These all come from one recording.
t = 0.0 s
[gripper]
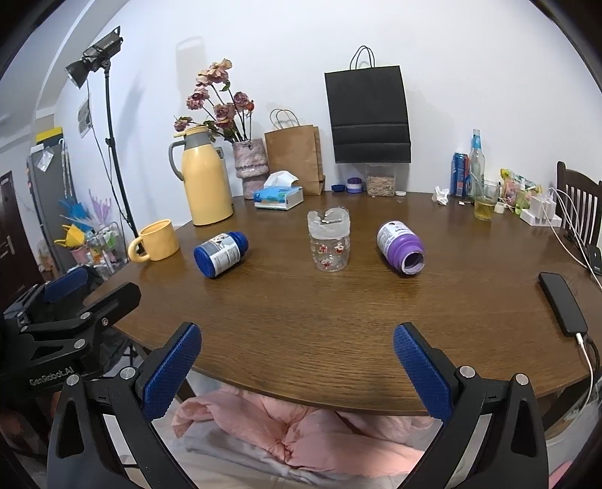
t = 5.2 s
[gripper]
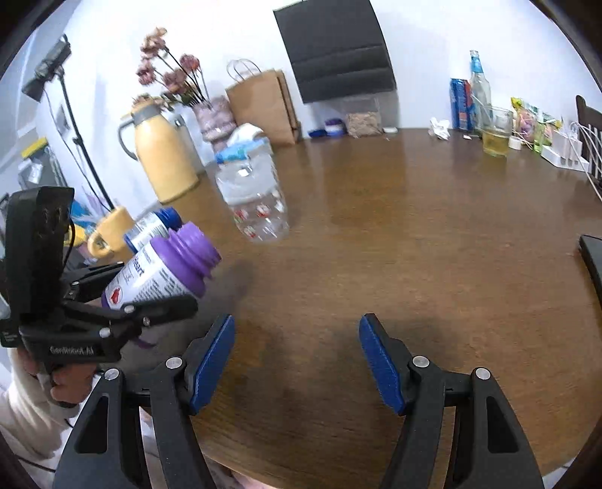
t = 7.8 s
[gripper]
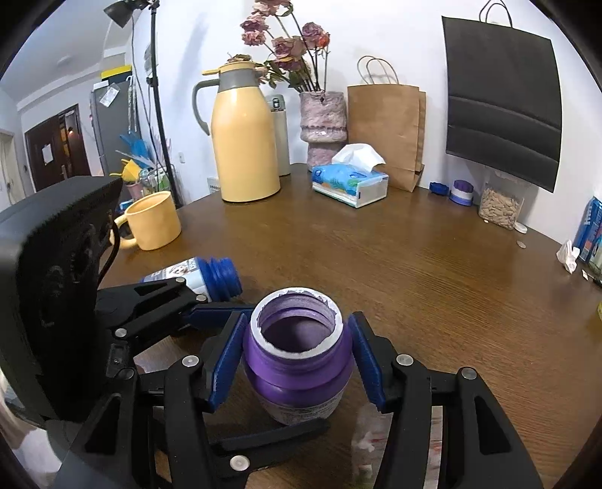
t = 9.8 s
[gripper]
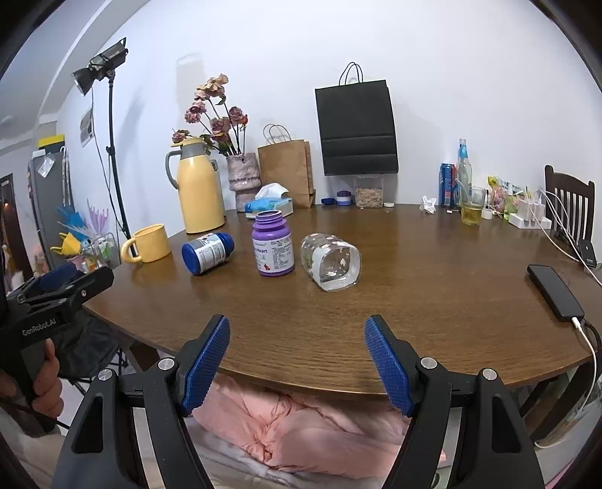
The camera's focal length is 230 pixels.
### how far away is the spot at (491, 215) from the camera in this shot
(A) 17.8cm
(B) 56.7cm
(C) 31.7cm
(B) 56.7cm

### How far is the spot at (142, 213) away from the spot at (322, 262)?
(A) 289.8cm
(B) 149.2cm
(B) 149.2cm

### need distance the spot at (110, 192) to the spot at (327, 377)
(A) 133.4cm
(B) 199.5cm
(B) 199.5cm

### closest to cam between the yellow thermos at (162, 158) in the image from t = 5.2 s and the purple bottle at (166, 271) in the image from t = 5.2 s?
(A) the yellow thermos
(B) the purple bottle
(B) the purple bottle

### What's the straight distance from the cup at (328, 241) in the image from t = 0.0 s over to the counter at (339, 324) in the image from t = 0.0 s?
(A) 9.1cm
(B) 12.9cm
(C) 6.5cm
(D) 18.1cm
(B) 12.9cm

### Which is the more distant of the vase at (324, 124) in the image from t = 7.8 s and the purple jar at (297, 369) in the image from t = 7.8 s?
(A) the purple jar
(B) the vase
(B) the vase

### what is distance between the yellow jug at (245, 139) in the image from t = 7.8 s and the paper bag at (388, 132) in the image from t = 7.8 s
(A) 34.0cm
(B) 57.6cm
(A) 34.0cm

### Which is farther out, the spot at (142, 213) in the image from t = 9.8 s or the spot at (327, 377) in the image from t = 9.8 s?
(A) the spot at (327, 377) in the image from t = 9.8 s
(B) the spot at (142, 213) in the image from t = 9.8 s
(B) the spot at (142, 213) in the image from t = 9.8 s

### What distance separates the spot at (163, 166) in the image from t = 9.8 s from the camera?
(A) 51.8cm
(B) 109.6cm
(B) 109.6cm

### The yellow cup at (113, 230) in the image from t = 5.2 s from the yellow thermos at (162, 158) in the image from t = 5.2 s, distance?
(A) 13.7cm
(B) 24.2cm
(B) 24.2cm

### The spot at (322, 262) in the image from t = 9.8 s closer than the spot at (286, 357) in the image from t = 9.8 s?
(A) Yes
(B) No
(B) No

